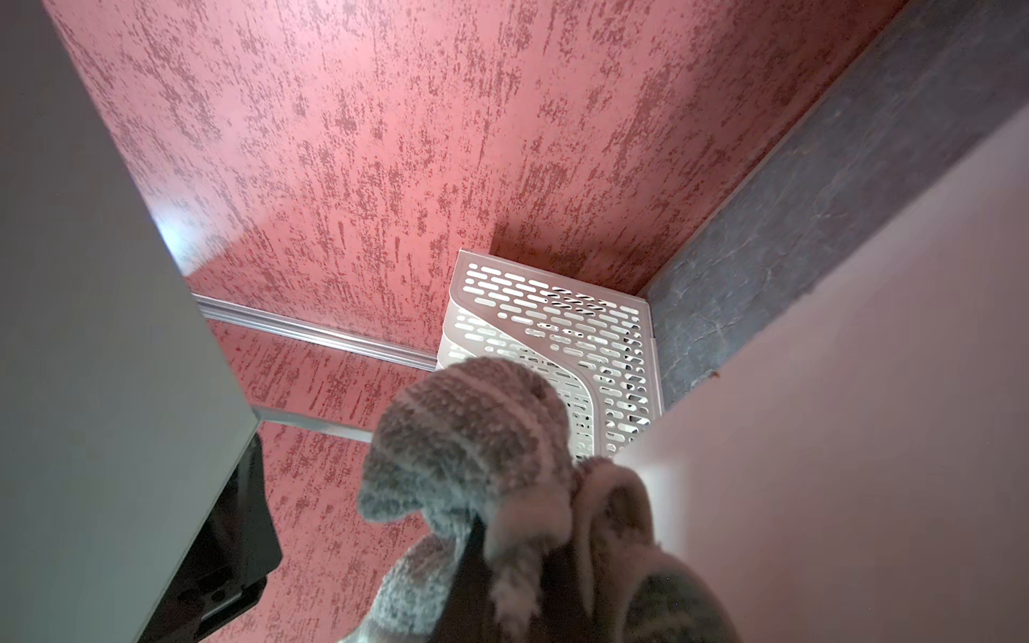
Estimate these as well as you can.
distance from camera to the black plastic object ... 19.0 cm.
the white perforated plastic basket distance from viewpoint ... 44.4 cm.
